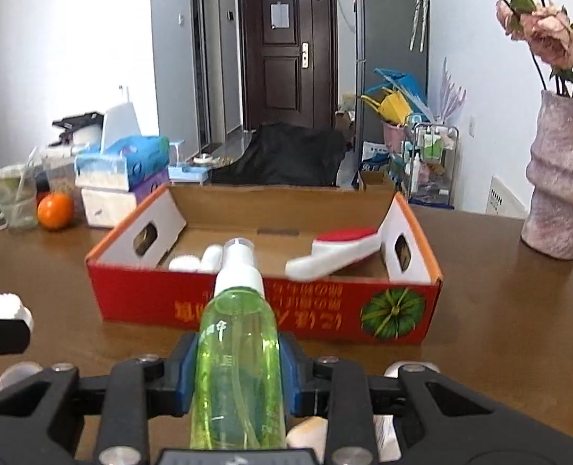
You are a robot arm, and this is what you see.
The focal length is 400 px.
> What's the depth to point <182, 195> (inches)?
21.6 inches
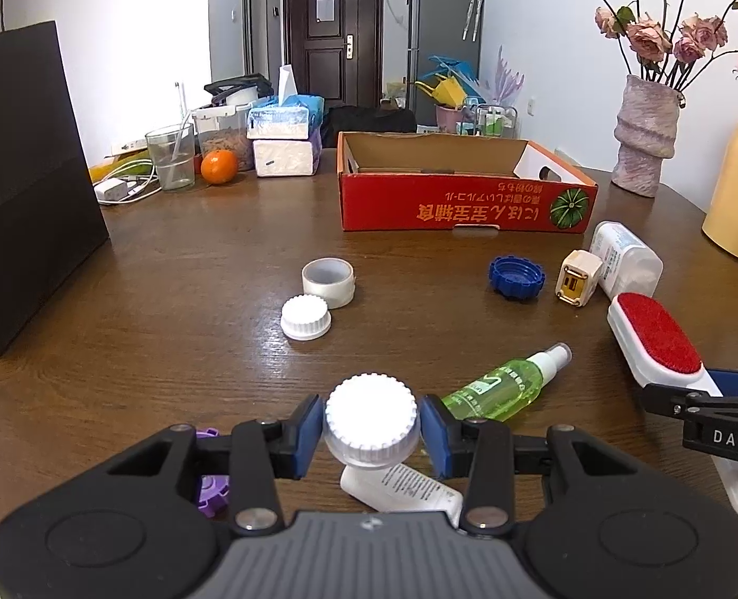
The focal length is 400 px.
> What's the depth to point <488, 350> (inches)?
11.8 inches
